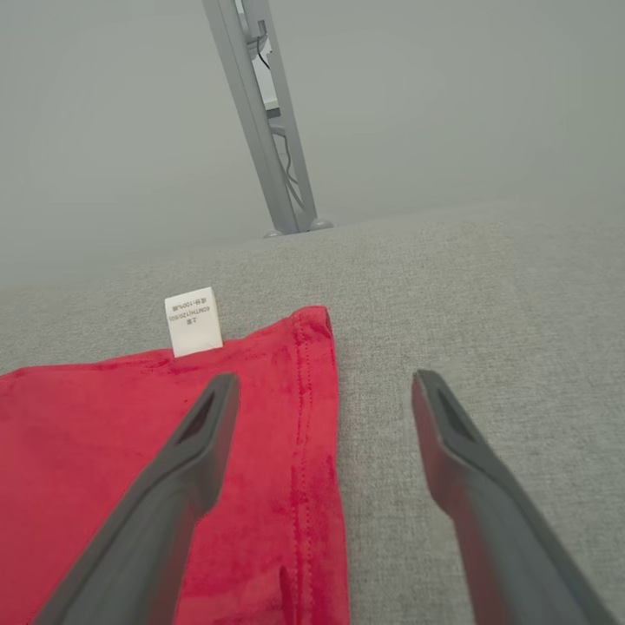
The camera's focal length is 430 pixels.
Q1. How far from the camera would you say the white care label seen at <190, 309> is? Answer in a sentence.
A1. Looking through the camera, the white care label seen at <190, 309> is about 21.3 centimetres away.

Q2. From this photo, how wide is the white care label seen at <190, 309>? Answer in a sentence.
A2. In reality, the white care label seen at <190, 309> is 2.6 centimetres wide.

